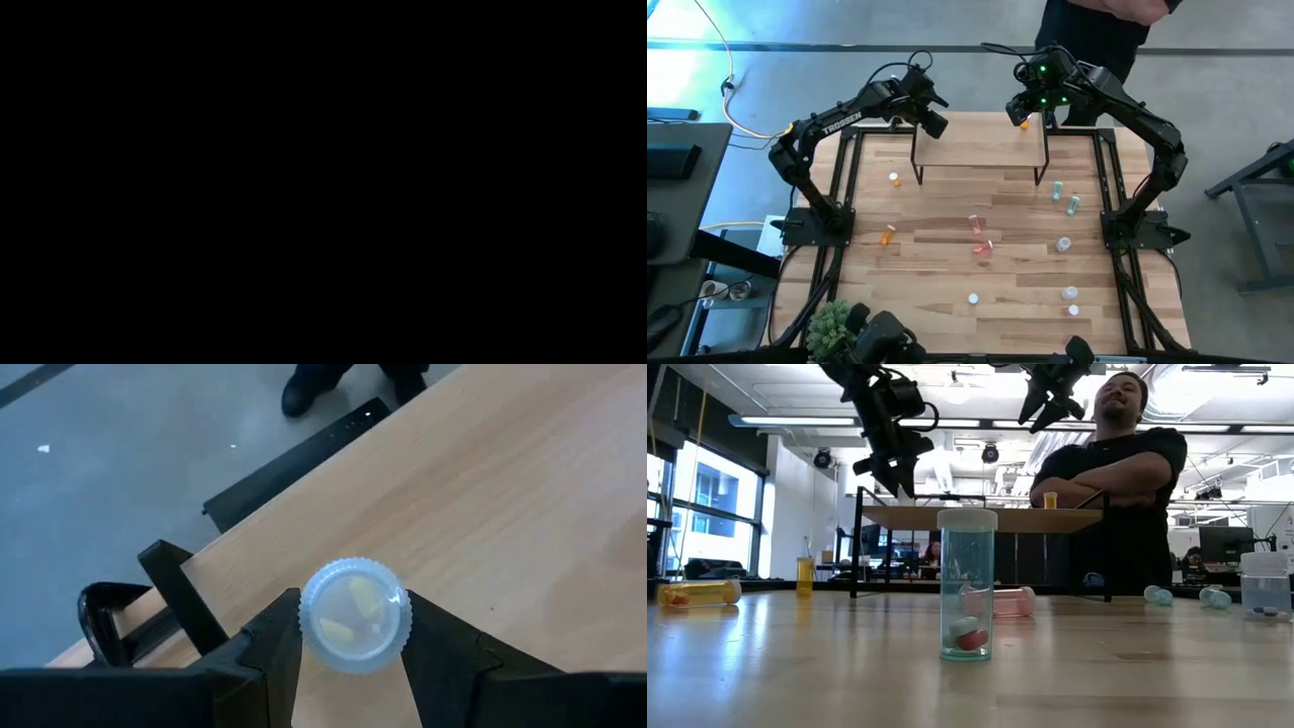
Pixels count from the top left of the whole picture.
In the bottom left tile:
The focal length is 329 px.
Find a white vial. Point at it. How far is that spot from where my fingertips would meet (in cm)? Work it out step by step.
Where the fingertips would meet: at (355, 605), depth ≈ 11.0 cm
White vial: at (353, 615), depth ≈ 9.4 cm
Forward = object depth - fingertip depth = 9.4 - 11.0 = -1.6 cm
Right of the fingertips ≈ -0.2 cm
Down from the fingertips ≈ 0.0 cm
Total distance = √(forward² + right² + down²) = √((-1.6)² + (-0.2)² + 0.0²) = 1.6 cm
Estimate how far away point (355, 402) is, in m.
1.239
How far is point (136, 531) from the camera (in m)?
1.150
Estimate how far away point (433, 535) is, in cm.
15.8
